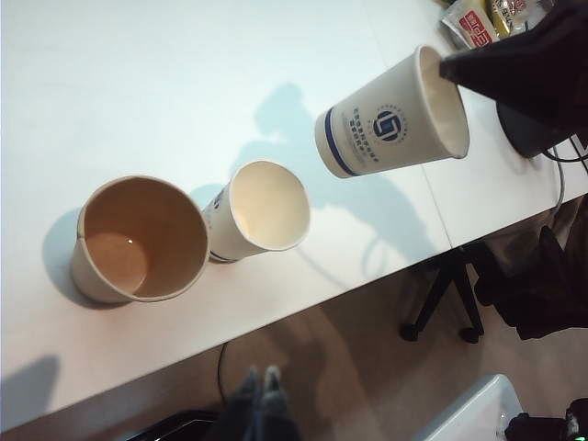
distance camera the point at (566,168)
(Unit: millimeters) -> 965 mm
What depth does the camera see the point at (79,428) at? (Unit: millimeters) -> 997 mm
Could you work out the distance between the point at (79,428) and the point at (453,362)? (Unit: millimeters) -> 1535 mm
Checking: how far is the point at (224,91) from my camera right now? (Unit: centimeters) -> 43.2 cm
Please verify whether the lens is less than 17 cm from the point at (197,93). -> no
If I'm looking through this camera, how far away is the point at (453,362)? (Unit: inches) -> 75.3 in
